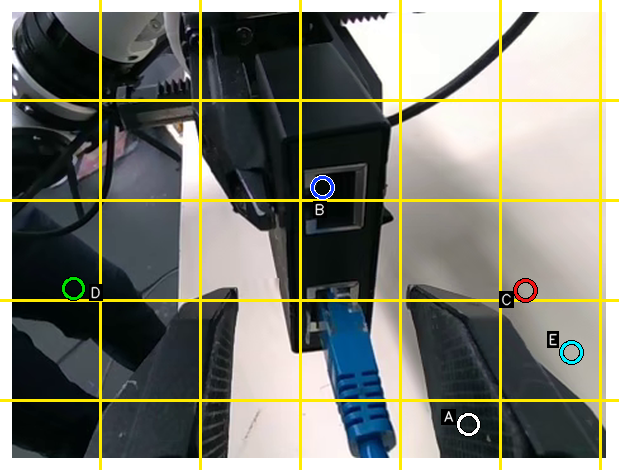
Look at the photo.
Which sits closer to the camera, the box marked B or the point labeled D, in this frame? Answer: The box marked B
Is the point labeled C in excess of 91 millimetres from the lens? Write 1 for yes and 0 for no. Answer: 1
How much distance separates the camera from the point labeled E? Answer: About 199 millimetres
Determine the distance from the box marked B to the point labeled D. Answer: About 809 millimetres
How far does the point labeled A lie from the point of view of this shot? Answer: About 73 millimetres
